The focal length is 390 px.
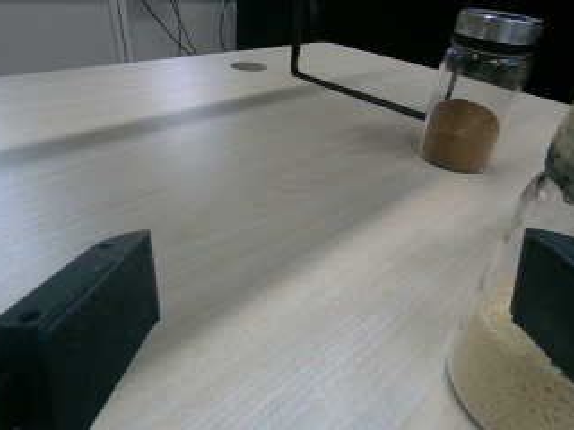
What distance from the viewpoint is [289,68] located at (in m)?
0.531

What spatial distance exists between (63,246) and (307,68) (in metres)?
0.424

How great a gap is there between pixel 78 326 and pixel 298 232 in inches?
6.40

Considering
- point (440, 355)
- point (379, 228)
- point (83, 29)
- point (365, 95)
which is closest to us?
point (440, 355)

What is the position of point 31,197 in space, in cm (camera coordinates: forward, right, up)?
(22.8, -14.7, 1.0)

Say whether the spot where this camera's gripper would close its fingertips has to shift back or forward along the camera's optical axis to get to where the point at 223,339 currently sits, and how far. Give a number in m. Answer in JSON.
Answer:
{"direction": "forward", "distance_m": 0.042}

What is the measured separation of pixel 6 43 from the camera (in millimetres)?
1320

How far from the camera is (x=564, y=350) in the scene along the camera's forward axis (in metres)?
0.076

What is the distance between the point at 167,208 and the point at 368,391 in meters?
0.149

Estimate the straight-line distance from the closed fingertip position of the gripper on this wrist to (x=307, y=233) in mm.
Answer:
104

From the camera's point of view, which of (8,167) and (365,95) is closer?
(8,167)

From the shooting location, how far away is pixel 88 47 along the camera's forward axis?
148.0cm

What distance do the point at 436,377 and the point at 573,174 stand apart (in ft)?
0.301

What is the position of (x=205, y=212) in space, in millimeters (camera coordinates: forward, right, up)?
(227, -47, 2)

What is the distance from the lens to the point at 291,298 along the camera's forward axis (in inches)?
6.87

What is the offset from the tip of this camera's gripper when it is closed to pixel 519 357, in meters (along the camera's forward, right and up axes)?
(-0.002, 0.053, -0.035)

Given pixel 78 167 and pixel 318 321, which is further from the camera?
pixel 78 167

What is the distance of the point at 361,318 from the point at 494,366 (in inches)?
2.32

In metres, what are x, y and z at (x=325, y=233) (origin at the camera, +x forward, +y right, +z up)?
(0.217, 0.022, -0.011)

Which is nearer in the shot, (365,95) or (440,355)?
(440,355)

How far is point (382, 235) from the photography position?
220mm

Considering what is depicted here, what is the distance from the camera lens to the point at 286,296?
0.176m

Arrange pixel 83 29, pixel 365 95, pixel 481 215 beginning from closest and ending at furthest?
pixel 481 215 → pixel 365 95 → pixel 83 29

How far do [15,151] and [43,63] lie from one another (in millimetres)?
1417

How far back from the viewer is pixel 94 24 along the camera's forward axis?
57.41 inches

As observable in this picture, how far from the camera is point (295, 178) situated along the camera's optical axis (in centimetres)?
27.0

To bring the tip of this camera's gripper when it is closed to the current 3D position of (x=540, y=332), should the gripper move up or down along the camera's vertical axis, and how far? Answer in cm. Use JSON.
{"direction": "down", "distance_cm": 1.9}
